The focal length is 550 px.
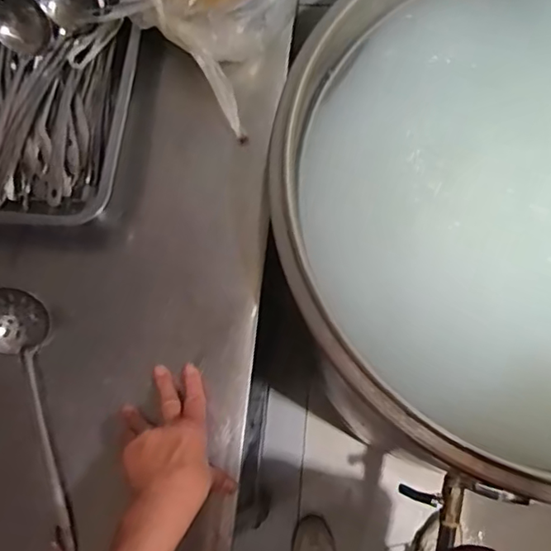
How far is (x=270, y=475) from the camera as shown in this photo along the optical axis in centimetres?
121.8

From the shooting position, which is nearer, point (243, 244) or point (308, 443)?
point (243, 244)

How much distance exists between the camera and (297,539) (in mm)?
1170

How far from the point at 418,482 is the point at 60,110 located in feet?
3.214

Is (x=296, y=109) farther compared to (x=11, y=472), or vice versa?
(x=11, y=472)

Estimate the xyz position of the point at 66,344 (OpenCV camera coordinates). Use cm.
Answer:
(-21.3, 7.3, 60.6)

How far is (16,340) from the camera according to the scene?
60.8cm

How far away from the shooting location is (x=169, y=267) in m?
0.629

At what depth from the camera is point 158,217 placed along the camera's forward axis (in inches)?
25.87

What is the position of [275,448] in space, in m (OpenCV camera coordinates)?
(0.004, 0.390, 1.241)

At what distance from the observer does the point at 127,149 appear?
2.276 feet

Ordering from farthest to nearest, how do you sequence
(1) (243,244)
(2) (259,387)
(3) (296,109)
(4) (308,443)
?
1. (4) (308,443)
2. (2) (259,387)
3. (1) (243,244)
4. (3) (296,109)

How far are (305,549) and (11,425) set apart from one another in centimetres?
72.2

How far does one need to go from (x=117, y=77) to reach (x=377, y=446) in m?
0.911

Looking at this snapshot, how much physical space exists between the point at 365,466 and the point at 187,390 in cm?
77.8

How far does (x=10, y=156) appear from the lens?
0.644m

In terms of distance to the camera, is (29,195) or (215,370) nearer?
(215,370)

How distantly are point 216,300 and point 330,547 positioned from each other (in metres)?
0.794

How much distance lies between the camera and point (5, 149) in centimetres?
64.0

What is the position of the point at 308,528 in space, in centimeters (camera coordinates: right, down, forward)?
(7.4, 54.8, 117.5)

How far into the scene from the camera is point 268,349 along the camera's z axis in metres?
1.076

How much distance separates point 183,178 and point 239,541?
82.9cm

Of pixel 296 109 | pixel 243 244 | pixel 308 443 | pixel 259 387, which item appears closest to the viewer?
pixel 296 109
